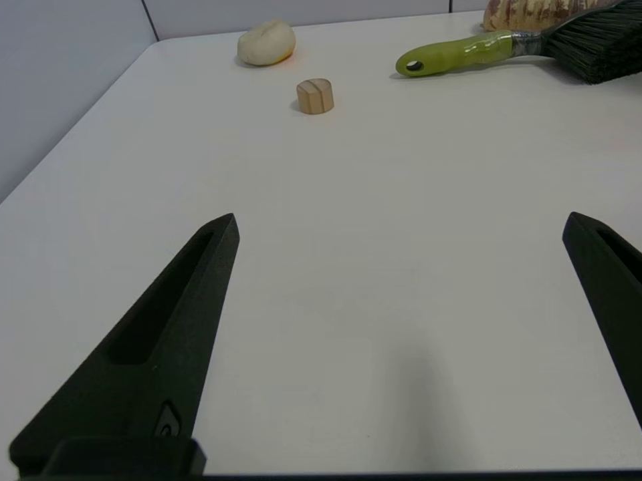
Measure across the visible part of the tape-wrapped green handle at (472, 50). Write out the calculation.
Actual span ~ 14.6 cm
Opposite edges: (396, 65), (540, 38)
Span in the image = sqrt((540 - 396)**2 + (65 - 38)**2) = 147 px
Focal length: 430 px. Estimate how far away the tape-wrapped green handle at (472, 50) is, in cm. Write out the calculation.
Depth = focal length * actual span / span in the image = 430 * 14.6 / 147 = 42.7 cm
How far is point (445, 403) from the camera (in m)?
0.19
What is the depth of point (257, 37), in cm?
47.5
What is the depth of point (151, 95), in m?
0.46
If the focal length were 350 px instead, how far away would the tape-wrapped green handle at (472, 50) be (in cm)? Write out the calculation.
Depth = focal length * actual span / span in the image = 350 * 14.6 / 147 = 34.8 cm
